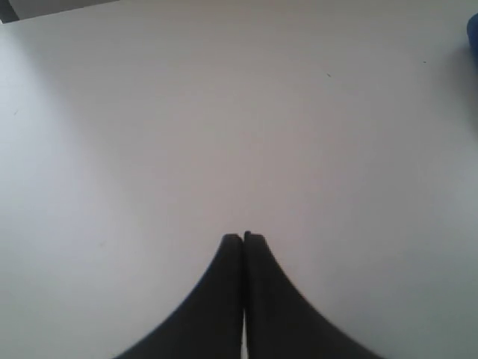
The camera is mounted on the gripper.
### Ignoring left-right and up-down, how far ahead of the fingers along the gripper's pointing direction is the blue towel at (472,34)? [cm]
29.7 cm

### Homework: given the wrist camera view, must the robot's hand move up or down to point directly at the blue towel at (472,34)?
Up

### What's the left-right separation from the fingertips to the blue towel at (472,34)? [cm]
Right: 23.6 cm

